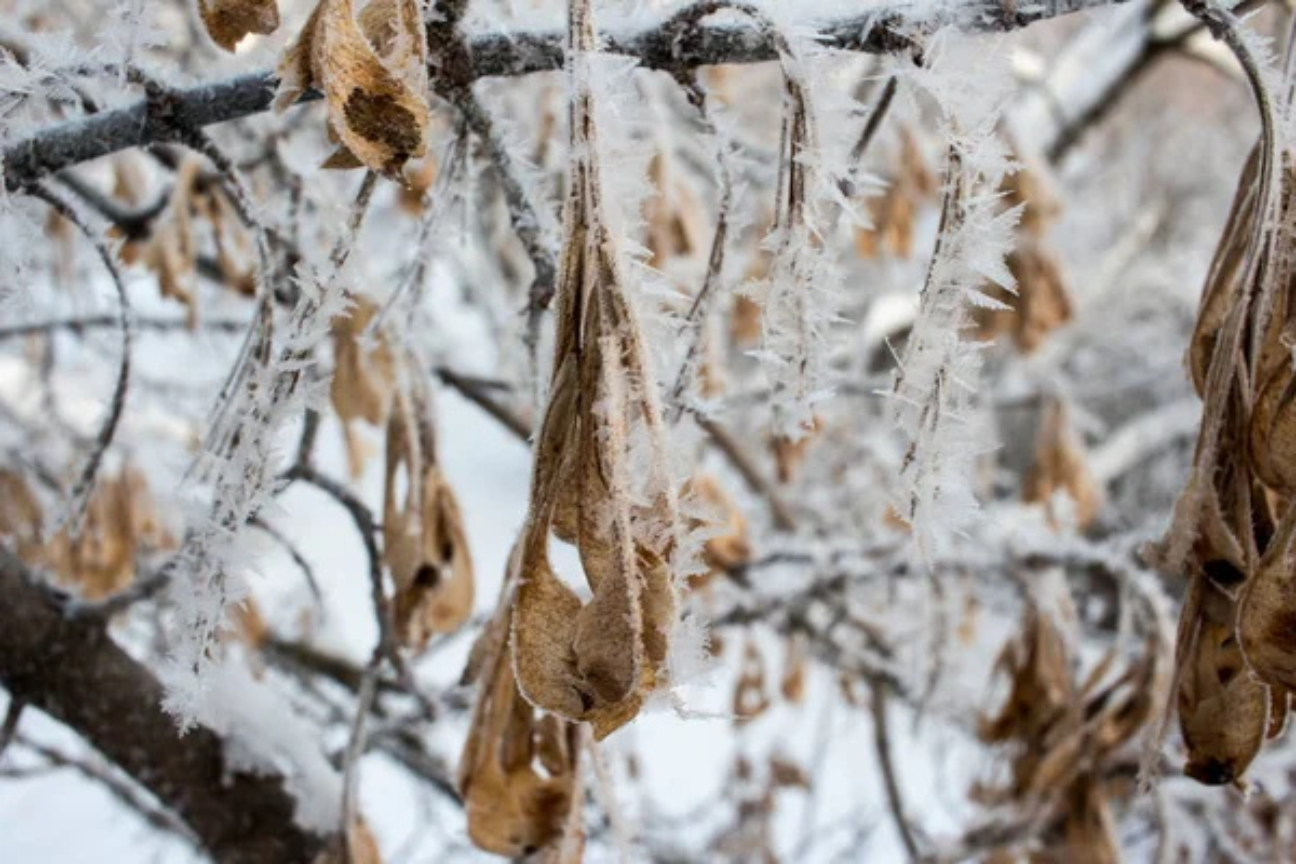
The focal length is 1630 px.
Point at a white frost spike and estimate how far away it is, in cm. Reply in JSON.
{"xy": [951, 297], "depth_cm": 15.9}
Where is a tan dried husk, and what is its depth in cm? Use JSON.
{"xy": [517, 757], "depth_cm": 19.9}
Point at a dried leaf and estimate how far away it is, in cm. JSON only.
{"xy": [424, 538], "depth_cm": 22.6}
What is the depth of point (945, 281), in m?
0.158
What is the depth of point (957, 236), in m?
0.157
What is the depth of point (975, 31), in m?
0.160
